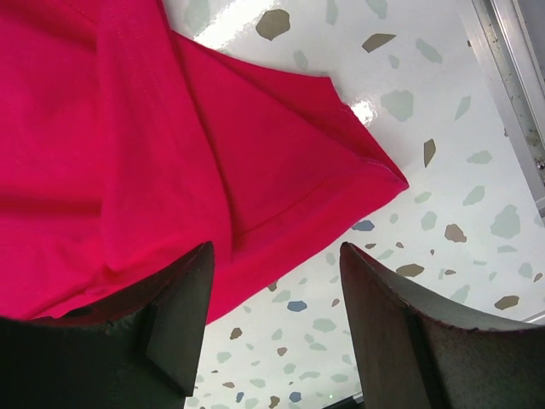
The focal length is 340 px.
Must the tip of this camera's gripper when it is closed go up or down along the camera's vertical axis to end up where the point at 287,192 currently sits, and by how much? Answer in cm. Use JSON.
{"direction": "up", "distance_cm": 2.9}

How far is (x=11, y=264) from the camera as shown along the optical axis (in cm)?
24.8

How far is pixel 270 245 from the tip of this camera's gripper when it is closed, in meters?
0.082

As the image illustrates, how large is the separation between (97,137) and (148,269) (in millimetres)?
97

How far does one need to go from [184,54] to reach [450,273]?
24.2cm

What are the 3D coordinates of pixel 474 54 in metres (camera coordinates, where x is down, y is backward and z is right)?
(-0.089, -0.190, 0.112)

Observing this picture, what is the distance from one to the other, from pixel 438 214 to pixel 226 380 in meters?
0.237

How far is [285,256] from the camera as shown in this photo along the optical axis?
23.7 cm

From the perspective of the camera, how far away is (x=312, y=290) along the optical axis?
0.264 m

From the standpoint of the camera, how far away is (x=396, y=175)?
8.27 inches

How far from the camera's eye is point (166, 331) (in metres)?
0.086

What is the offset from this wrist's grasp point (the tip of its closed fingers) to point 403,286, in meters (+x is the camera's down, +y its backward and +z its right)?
(0.003, 0.057, 0.036)

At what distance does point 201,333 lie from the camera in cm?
12.4

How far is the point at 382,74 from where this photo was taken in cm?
19.5

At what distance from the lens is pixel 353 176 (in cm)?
21.3

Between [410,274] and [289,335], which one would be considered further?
[289,335]

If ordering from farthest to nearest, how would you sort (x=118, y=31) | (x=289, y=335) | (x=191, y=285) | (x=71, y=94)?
(x=289, y=335), (x=71, y=94), (x=118, y=31), (x=191, y=285)

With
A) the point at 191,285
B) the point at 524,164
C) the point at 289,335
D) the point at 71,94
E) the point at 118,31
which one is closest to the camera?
the point at 191,285

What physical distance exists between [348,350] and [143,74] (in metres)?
0.265

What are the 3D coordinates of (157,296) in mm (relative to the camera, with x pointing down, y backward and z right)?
(22, -86, -31)

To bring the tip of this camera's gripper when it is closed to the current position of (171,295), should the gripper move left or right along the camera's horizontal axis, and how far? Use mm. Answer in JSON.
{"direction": "left", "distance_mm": 27}

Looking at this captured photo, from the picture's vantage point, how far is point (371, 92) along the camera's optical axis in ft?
0.653

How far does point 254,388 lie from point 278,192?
8.08 inches

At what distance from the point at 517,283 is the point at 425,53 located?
19.6 cm

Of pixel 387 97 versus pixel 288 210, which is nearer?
pixel 387 97

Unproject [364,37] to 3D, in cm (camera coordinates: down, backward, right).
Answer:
(-9.6, -18.6, 4.8)
